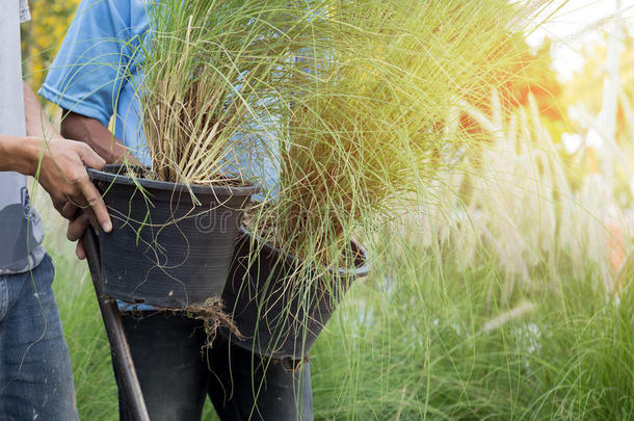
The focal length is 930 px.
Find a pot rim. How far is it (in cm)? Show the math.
Location: (167, 185)
Edges: (88, 173), (259, 191)
Apparent size = sqrt((259 - 88)**2 + (191 - 173)**2) = 172 px
Physical size ~ 25.8 cm
Distance = focal length * physical size / apparent size = 930 * 25.8 / 172 = 139.5 cm
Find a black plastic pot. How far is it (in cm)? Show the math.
Location: (167, 238)
Edges: (101, 232), (234, 244)
Apparent size = sqrt((234 - 101)**2 + (244 - 232)**2) = 134 px
Physical size ~ 20.7 cm
Distance = focal length * physical size / apparent size = 930 * 20.7 / 134 = 143.7 cm
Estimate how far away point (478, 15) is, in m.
1.60
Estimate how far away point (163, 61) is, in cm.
145.0
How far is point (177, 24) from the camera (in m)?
1.45
